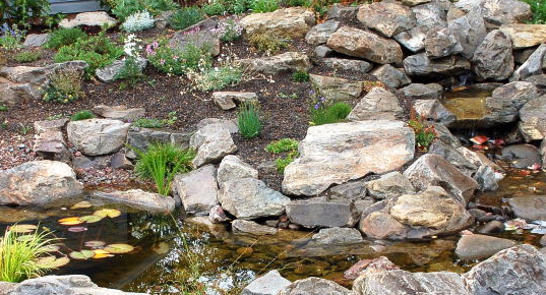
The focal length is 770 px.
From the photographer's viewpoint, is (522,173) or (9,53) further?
(9,53)

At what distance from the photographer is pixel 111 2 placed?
1317 centimetres

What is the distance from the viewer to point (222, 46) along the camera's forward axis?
36.7 feet

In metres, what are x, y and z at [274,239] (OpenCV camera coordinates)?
(0.01, 0.88, 7.39)

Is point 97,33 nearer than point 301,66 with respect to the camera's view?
No

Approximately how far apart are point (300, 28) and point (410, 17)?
1613 millimetres

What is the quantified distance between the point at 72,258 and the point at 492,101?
5.89 m

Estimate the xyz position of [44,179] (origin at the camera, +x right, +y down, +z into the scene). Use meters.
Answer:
(-2.48, 0.35, 8.35)

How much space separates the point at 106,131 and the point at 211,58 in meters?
2.21

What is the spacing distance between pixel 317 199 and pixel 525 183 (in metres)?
2.45

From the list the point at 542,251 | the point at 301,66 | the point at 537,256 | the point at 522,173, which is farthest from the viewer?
the point at 301,66

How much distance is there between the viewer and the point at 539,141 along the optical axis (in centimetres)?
952

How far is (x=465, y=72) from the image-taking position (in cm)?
1135

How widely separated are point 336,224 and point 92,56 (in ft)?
15.8

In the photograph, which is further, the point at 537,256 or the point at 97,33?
the point at 97,33

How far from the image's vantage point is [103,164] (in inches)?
364

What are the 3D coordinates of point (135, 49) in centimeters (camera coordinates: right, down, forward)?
(-190, -135, 1067)

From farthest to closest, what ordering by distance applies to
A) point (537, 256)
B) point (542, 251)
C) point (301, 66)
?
point (301, 66)
point (542, 251)
point (537, 256)

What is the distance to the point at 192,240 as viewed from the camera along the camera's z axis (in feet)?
24.2

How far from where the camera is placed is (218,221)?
7.86 meters

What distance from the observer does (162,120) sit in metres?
9.49

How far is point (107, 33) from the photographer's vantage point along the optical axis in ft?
40.7

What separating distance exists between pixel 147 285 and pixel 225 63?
4.98 meters
